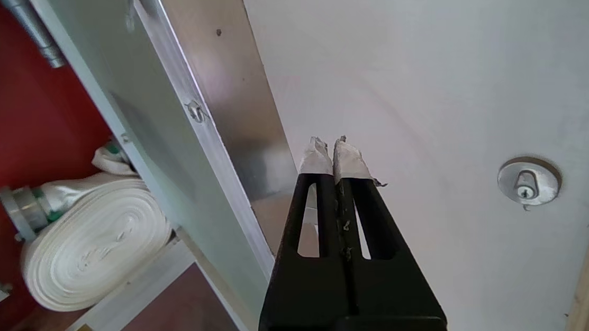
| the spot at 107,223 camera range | 66 centimeters |
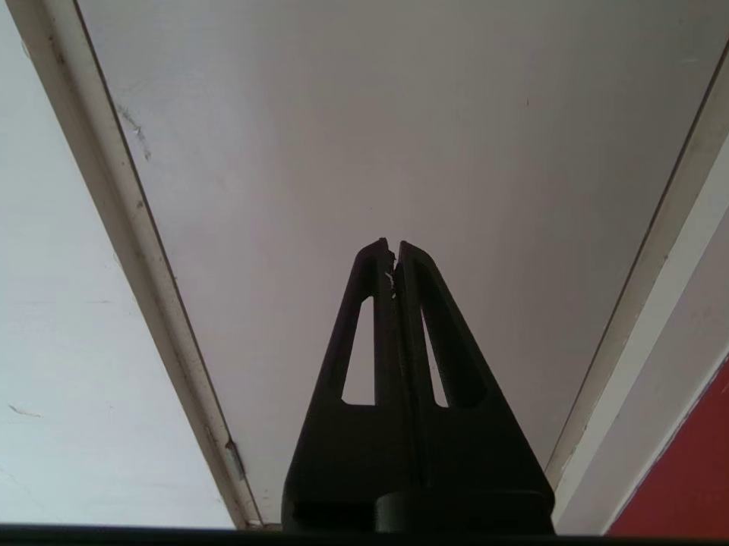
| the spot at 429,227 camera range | 49 centimeters |
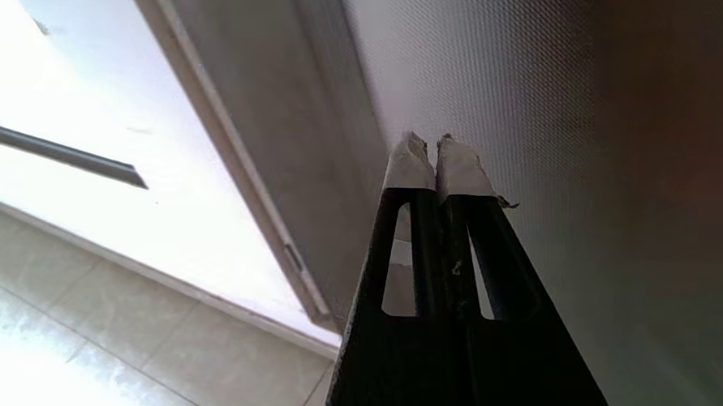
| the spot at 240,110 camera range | 99 centimeters |
